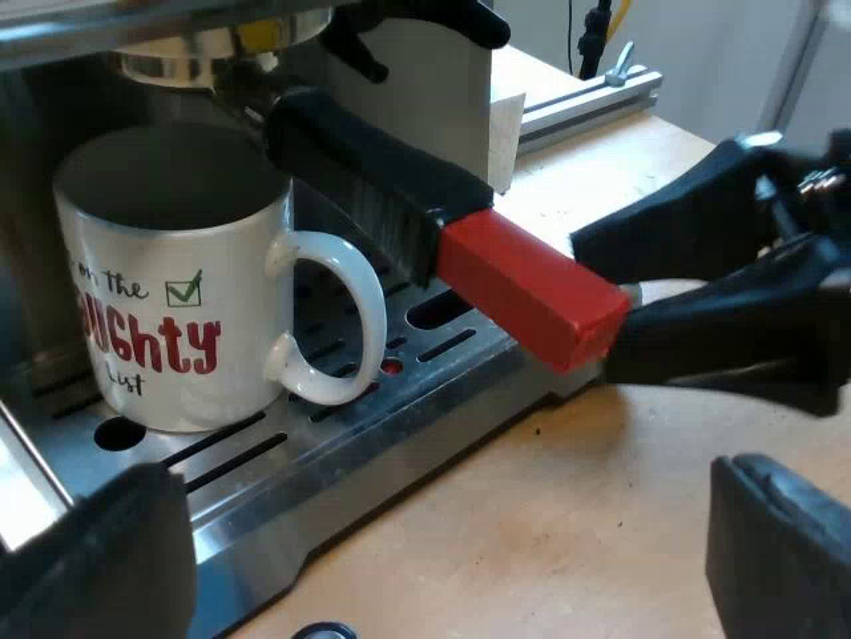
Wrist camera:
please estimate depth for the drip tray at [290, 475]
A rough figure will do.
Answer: ~31 centimeters
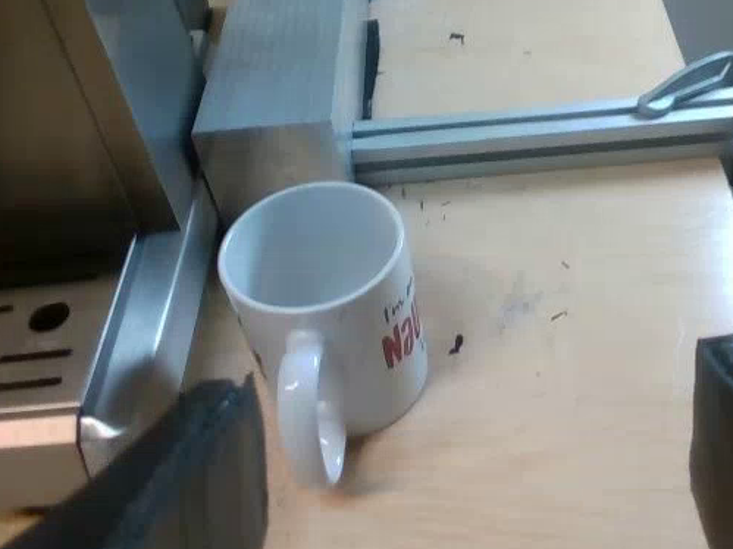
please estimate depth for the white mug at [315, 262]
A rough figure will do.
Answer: ~44 centimeters
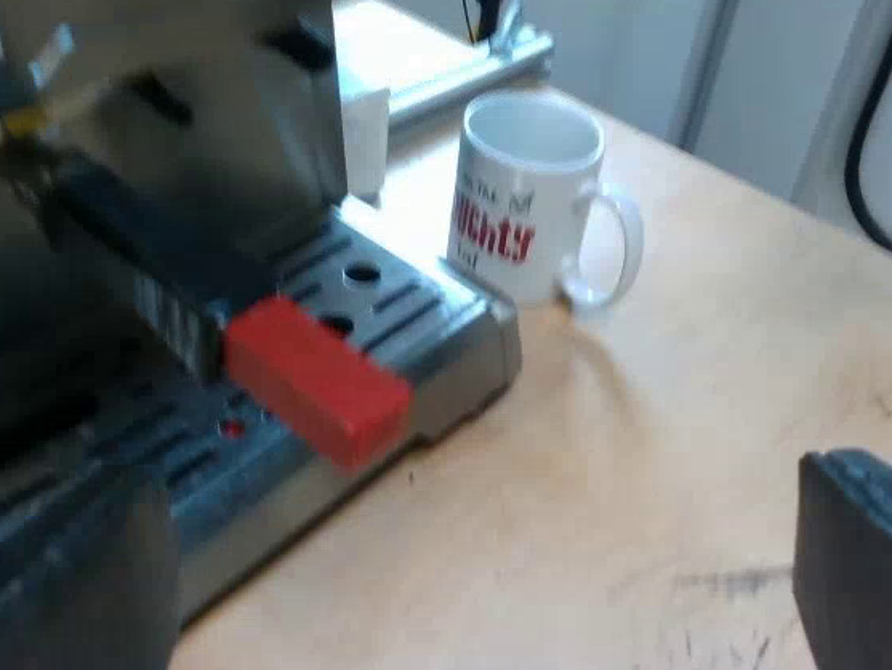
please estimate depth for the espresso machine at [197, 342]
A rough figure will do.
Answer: ~24 centimeters
